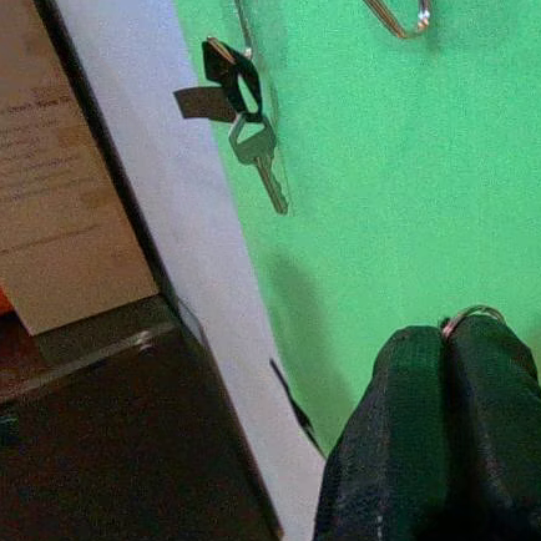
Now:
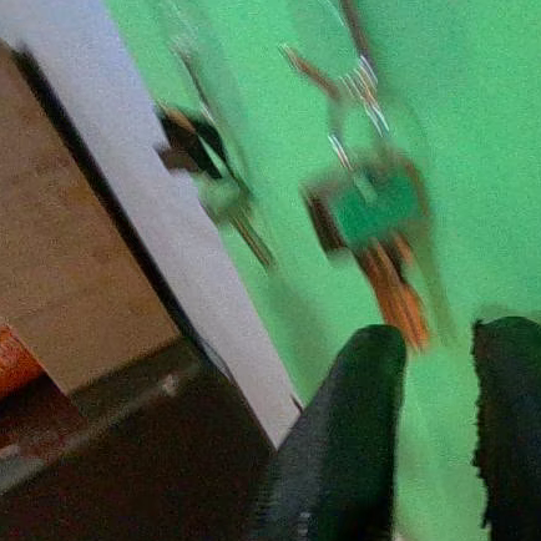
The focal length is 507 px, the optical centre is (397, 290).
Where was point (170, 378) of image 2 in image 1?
[141, 331]
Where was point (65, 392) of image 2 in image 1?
[32, 332]
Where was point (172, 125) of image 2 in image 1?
[213, 64]
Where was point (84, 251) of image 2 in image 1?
[73, 192]
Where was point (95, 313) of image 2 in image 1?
[74, 257]
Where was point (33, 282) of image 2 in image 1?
[15, 216]
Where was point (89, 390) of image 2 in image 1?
[56, 333]
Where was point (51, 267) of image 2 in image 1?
[37, 203]
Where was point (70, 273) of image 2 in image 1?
[55, 213]
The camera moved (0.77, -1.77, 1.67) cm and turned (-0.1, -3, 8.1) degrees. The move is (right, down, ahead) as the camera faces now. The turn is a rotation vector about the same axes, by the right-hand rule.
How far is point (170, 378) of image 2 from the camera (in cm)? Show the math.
In image 1: (141, 331)
Lens distortion: small
With the camera's turn undone = (141, 331) rotated by (0.1, 3, -8.1) degrees = (181, 362)
Disparity in y = 362 - 378 = -16 px
Pixels from centre = 362 - 290 = 72 px
Depth = (focal length × move down - pixels from centre × move ahead) / disparity = (507 × (-1.77) - 72 × 1.67) / (-16) = (-897.39 - 120.24) / (-16) = -1017.63 / (-16) = 63.6 cm
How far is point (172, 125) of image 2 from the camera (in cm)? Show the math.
In image 1: (213, 64)
Lens distortion: small
With the camera's turn undone = (213, 64) rotated by (0.1, 3, -8.1) degrees = (213, 93)
Disparity in x = 213 - 172 = 41 px
Pixels from centre = 213 - 397 = -184 px
Depth = (focal length × move right - pixels from centre × move ahead) / disparity = (507 × 0.77 - (-184) × 1.67) / 41 = (390.39 - (-307.28)) / 41 = 697.67 / 41 = 17.0 cm
